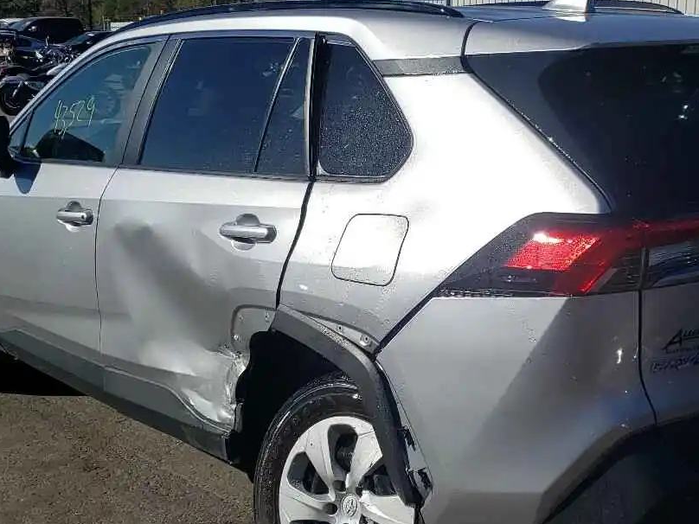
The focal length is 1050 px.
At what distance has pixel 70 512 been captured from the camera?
4.15m

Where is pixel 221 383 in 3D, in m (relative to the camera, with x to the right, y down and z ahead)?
(-0.43, 0.41, 3.54)

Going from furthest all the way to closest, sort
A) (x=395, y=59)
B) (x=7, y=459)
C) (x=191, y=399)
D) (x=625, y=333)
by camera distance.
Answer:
1. (x=7, y=459)
2. (x=191, y=399)
3. (x=395, y=59)
4. (x=625, y=333)

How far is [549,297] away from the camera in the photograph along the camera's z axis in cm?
251

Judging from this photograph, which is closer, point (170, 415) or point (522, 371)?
point (522, 371)

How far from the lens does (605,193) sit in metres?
2.54

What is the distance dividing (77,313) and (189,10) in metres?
1.33

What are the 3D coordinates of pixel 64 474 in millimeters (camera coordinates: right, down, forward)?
(-1194, 893, 4506)

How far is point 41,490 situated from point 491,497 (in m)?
2.37

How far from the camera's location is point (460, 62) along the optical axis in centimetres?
287

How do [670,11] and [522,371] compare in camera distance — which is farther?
[670,11]

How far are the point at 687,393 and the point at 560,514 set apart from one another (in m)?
0.44

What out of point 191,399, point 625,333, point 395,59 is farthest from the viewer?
point 191,399

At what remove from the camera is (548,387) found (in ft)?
8.30

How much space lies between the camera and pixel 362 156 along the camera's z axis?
3096 mm

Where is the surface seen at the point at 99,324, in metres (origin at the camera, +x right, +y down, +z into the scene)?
(-0.96, 0.24, 4.11)

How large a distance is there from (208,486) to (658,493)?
2.31 meters

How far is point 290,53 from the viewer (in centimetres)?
350

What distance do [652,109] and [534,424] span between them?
920mm

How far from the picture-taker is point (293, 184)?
328 centimetres

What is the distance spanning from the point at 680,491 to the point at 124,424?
3145mm

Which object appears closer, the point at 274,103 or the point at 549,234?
the point at 549,234

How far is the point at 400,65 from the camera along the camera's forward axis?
119 inches
